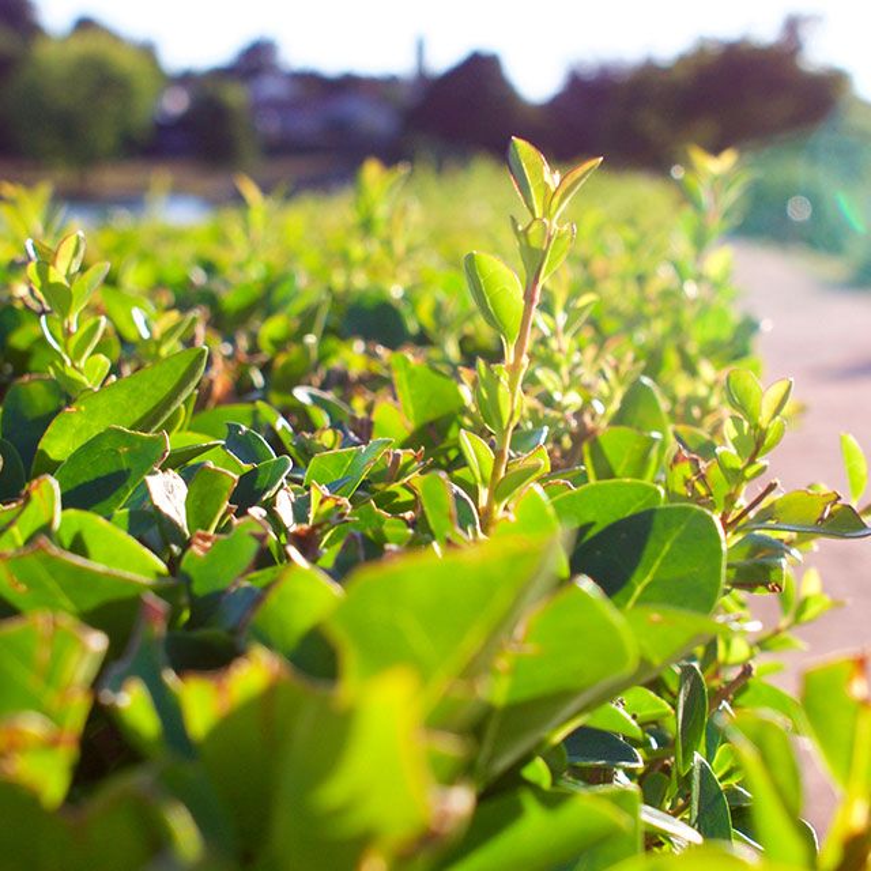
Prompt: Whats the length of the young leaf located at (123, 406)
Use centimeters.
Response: 4.9 centimeters

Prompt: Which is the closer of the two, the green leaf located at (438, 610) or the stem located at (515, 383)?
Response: The green leaf

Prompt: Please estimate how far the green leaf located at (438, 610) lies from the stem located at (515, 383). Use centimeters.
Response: 10.2 centimeters

